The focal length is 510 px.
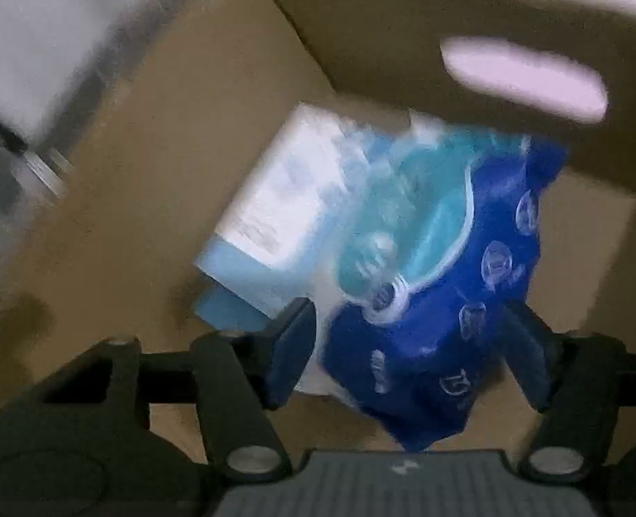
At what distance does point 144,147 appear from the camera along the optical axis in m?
0.23

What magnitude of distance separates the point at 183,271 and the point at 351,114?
0.446 feet

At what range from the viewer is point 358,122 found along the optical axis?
0.30 metres

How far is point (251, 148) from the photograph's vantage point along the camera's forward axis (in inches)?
11.06

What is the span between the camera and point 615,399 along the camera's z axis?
0.07 meters

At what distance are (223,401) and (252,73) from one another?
22.0cm

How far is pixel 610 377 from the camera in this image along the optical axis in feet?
0.25

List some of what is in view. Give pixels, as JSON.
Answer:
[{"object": "dark blue soft pack", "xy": [453, 278]}]

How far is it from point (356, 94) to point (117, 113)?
0.14m

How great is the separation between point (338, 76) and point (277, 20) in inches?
2.07

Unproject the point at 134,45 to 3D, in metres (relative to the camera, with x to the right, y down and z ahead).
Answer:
(-0.242, -0.259, 0.587)

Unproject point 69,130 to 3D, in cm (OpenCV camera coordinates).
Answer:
(-32.0, -14.9, 58.6)

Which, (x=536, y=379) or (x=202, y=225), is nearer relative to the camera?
(x=536, y=379)

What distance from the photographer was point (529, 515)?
48mm

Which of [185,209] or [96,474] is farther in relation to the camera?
[185,209]

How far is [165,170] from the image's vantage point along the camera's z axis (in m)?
0.24

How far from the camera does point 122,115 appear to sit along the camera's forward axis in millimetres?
221

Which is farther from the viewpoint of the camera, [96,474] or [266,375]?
[266,375]
